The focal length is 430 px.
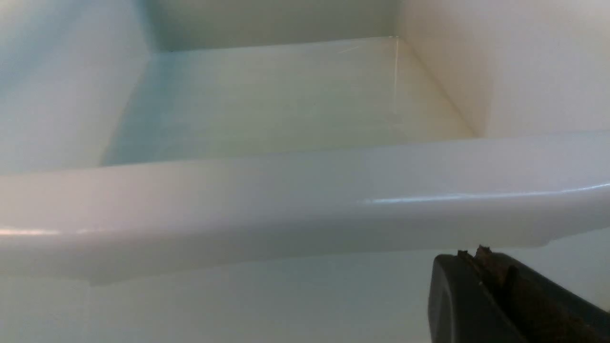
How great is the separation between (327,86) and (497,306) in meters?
0.411

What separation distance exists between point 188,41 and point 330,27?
0.184 metres

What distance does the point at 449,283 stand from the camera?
10.0 centimetres

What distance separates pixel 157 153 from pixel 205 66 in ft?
0.566

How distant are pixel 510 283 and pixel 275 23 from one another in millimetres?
508

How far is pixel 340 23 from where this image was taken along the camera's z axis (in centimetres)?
55.1

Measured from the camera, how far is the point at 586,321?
0.086 m

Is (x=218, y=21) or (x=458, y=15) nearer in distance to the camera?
(x=458, y=15)

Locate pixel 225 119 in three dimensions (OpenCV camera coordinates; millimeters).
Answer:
(-84, -58, 440)

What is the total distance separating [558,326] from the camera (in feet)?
0.276

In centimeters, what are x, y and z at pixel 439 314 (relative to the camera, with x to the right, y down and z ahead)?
(3.3, 3.4, 10.8)

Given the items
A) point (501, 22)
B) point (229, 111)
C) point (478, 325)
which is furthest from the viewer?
point (229, 111)

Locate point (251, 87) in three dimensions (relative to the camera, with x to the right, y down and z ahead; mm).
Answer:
(-63, -101, 487)

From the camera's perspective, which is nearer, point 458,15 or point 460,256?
point 460,256

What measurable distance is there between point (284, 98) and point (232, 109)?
58 mm

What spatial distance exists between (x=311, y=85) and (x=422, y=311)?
310 mm

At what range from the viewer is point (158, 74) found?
521 mm

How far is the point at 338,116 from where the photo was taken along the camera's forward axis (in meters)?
0.435

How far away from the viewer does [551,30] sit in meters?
0.280

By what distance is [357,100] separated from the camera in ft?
1.497

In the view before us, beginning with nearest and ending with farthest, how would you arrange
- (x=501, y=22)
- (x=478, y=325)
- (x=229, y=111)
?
(x=478, y=325)
(x=501, y=22)
(x=229, y=111)

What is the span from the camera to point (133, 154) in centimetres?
40.3
